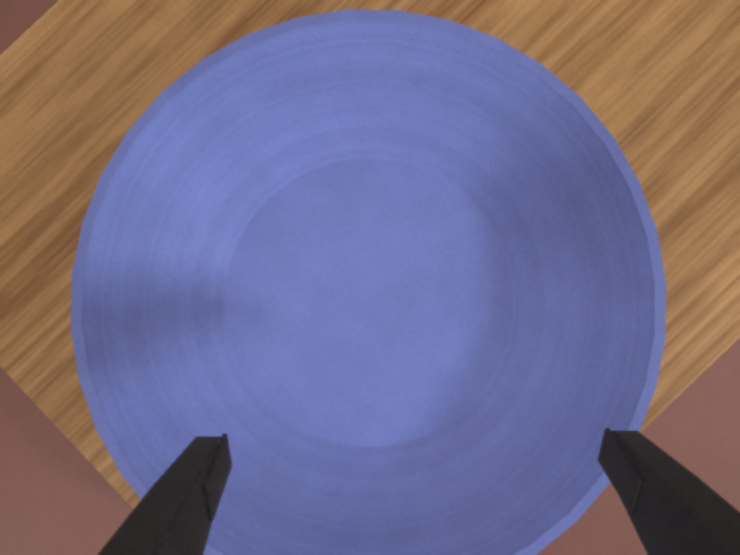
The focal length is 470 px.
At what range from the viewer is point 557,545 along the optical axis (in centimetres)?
15.1

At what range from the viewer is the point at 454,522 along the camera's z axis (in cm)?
13.4

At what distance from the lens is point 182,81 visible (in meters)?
0.13

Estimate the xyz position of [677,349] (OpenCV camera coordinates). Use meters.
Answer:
(0.099, 0.023, 0.152)

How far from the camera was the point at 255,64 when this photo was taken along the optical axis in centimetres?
13.1

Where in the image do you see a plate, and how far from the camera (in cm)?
[372,291], 14.8 cm

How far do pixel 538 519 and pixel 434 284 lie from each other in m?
0.07

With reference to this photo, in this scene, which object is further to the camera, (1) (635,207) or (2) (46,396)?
(2) (46,396)

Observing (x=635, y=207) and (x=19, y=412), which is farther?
(x=19, y=412)

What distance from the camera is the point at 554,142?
0.437 feet

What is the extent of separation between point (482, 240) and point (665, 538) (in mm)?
89

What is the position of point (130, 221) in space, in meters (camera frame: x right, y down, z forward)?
(-0.068, -0.016, 0.133)

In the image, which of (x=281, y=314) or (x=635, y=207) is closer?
(x=635, y=207)

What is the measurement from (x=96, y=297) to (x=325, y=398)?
0.07 m

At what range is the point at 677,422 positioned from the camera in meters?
0.15

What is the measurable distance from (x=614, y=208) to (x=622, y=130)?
0.127 feet

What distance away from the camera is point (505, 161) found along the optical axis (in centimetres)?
14.1

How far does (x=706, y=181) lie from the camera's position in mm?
152
